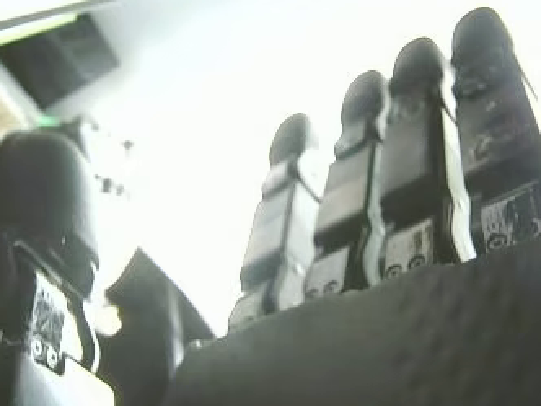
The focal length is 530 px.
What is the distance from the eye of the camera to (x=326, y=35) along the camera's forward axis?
47.7 cm

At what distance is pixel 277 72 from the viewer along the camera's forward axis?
522 mm

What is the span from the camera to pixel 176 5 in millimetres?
538

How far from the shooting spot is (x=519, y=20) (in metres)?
0.393

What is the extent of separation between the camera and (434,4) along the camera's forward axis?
1.370ft
